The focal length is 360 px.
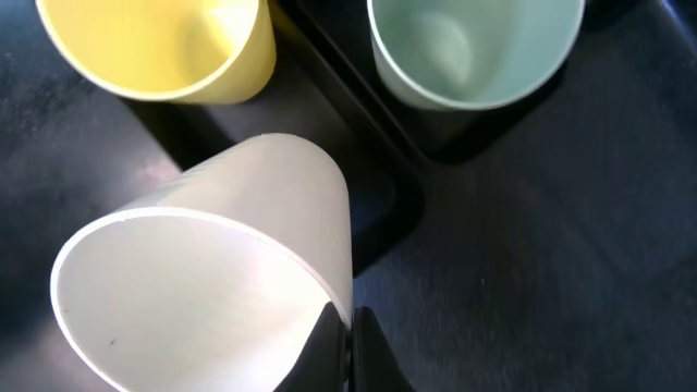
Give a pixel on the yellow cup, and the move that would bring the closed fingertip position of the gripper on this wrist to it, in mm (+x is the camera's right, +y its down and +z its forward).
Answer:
(163, 44), offset (-94, -114, 85)

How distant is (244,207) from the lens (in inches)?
3.08

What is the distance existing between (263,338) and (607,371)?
0.224m

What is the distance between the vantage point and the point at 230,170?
0.323ft

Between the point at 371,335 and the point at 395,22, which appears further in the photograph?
the point at 395,22

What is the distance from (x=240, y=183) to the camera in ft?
0.294

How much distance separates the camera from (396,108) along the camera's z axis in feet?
0.674

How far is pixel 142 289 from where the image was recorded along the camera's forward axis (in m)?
0.108

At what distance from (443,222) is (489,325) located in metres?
0.071

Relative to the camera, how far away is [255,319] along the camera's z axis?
0.126 metres

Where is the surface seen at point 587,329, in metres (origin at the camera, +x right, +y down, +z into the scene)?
(0.148, 0.080, 0.218)

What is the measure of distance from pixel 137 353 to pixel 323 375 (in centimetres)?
6.7

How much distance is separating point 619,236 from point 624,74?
94 millimetres

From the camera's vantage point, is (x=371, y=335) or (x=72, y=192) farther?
(x=72, y=192)

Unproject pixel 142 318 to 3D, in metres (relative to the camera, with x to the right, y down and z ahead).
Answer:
(-0.061, 0.035, 0.105)

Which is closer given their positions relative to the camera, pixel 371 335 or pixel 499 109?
pixel 371 335

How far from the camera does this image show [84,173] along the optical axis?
211 mm

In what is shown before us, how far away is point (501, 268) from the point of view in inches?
8.44
